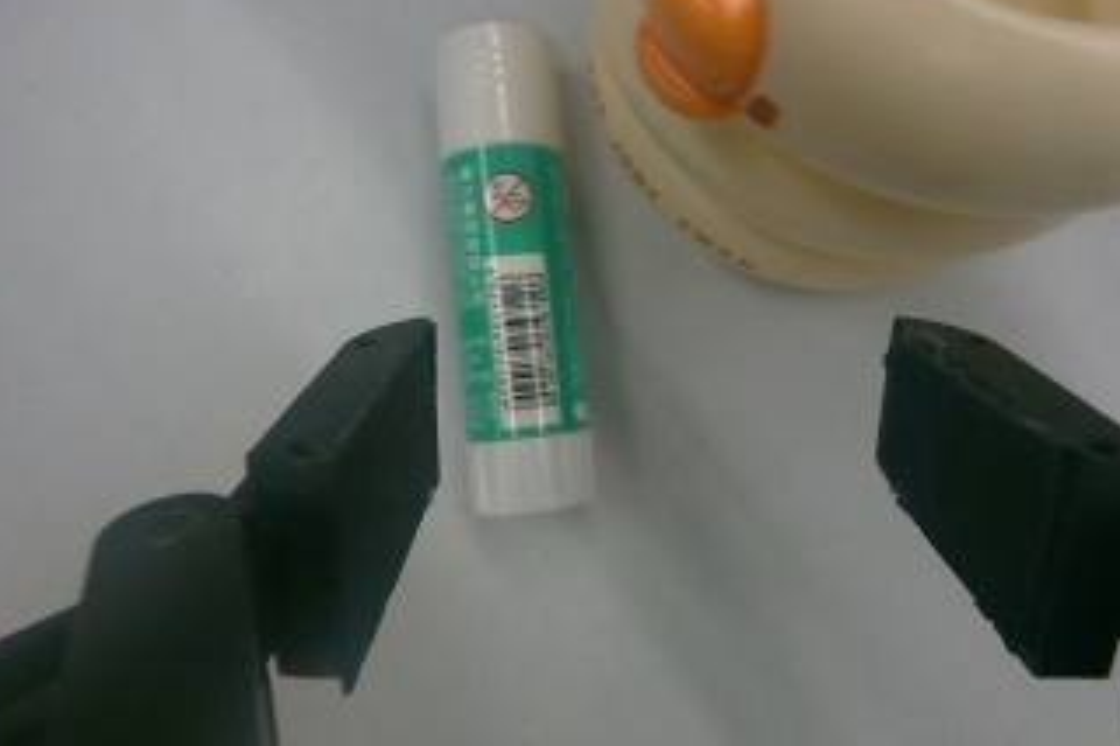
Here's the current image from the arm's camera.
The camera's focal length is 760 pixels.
> To push the orange knob toward the cup, should I put my hand on the left or right side of the orange knob, as seen from the camera?
left
> Imagine arms parked at each side of the frame. Which arm, right or left, would need to stretch more to reach the cup?
left
